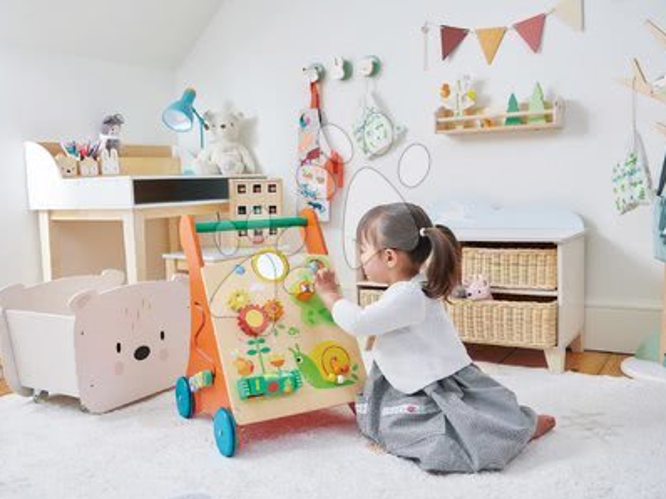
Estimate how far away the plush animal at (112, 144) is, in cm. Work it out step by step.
Opposite edges: (112, 114), (108, 175)
True size ≈ 23.0 cm
Apparent size = sqrt((112 - 108)^2 + (175 - 114)^2) = 61 px
Focal length ≈ 730 px
Depth = focal length * true size / apparent size = 730 * 23.0 / 61 = 275.2 cm
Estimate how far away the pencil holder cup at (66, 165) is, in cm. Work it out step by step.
Opposite edges: (55, 161), (77, 161)
True size ≈ 8.1 cm
Apparent size = 77 - 55 = 22 px
Depth = focal length * true size / apparent size = 730 * 8.1 / 22 = 268.8 cm
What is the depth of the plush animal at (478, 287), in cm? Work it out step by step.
Opposite edges: (479, 274), (479, 300)
True size ≈ 8.1 cm
Apparent size = 300 - 274 = 26 px
Depth = focal length * true size / apparent size = 730 * 8.1 / 26 = 227.4 cm
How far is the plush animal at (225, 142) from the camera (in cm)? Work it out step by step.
Opposite edges: (225, 110), (225, 176)
True size ≈ 27.7 cm
Apparent size = 176 - 110 = 66 px
Depth = focal length * true size / apparent size = 730 * 27.7 / 66 = 306.4 cm
